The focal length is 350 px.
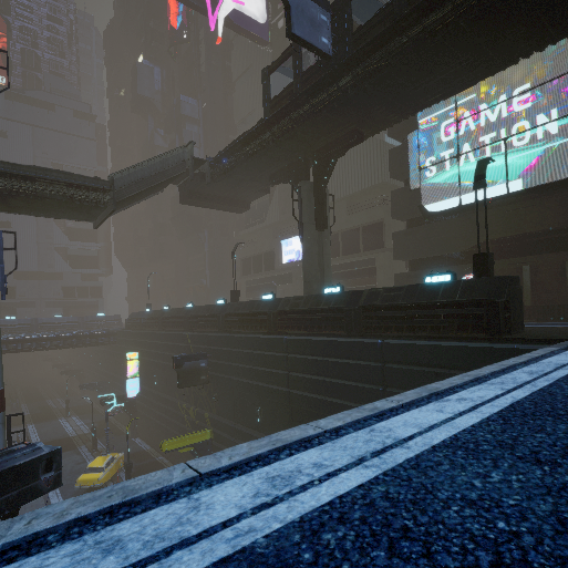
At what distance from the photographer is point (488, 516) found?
1.77 m

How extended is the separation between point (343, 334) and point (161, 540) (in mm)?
14818

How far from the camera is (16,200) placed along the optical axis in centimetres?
2025

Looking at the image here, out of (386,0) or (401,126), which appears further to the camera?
(386,0)

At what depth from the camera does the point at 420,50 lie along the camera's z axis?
1462cm

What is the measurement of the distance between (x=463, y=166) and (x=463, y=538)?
24.3 m

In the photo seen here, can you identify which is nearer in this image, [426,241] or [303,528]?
[303,528]

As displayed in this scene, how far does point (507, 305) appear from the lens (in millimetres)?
11616

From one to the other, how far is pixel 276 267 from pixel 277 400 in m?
26.2

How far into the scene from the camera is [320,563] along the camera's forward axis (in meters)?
1.48

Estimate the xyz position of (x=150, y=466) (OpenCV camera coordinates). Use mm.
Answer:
(-11998, 16415, 30445)

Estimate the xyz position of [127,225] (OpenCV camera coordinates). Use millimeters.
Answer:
(-34692, -12712, 79790)

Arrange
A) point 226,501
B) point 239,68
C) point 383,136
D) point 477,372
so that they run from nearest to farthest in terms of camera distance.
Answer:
point 226,501 → point 477,372 → point 383,136 → point 239,68

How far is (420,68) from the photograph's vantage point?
15647 millimetres

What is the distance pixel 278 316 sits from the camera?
2008cm

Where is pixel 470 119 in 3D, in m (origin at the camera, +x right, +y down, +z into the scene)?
(11.08, -9.72, 22.01)

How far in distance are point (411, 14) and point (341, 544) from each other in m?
17.2

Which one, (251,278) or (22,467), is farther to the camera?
(251,278)

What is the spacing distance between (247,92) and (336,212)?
80.7 feet

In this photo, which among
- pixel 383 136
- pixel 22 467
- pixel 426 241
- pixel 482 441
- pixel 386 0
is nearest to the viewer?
pixel 482 441

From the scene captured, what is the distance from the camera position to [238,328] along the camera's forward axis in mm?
23614

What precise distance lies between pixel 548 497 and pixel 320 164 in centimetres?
2180

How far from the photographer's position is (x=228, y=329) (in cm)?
2427
